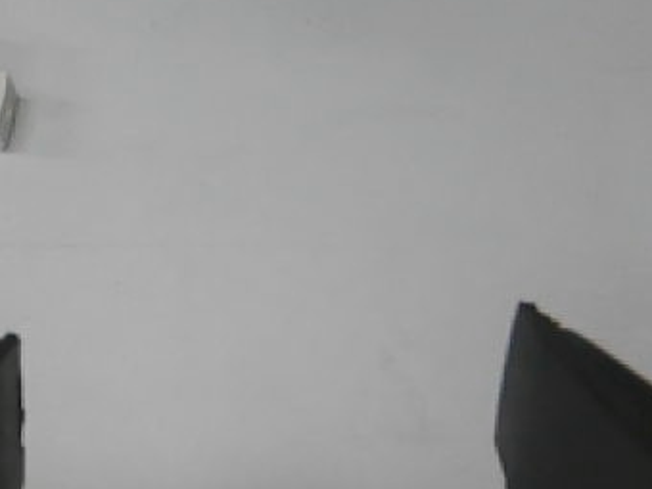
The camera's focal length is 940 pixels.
> the depth at point column 121, row 369? Use m. Roughly is fine. Answer in JSON.
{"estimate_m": 0.30}
> Please compute the straight-line distance between point column 355, row 131 and point column 394, row 434. Use m. Roughly is fine. Answer in JSON.
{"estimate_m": 0.10}
> Estimate how far from the lens point column 355, row 131 is. Use m. Roughly is fine. Answer in JSON.
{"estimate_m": 0.33}
> Distance of point column 470, row 271 from the lens? Use m. Roughly is fine. Answer in JSON.
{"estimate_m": 0.32}
> Are the camera and point column 154, row 69 separated by more than 0.4 metres? Answer in JSON.
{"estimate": false}
